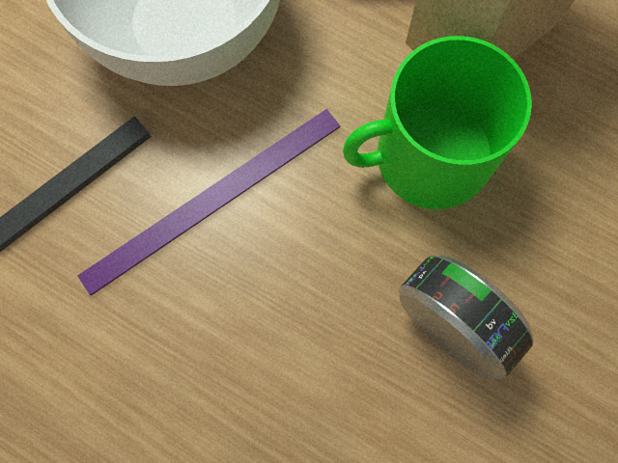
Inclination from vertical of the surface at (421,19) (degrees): 0
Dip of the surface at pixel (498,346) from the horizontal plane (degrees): 33
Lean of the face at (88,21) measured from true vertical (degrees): 30
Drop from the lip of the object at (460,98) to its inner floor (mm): 89
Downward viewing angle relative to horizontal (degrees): 75
